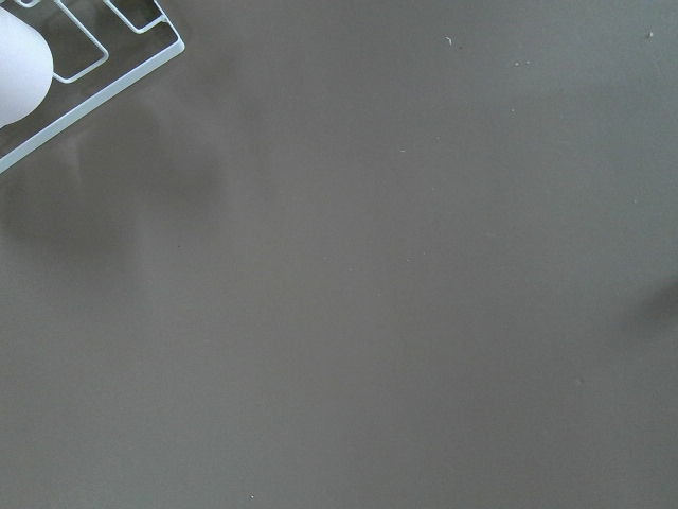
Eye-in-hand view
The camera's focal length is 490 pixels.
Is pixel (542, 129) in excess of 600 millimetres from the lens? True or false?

false

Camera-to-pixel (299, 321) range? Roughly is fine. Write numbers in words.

four hundred millimetres

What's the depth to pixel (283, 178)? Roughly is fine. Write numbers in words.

four hundred nine millimetres

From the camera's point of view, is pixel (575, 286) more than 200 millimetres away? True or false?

true

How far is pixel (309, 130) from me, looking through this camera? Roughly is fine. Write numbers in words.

four hundred thirteen millimetres

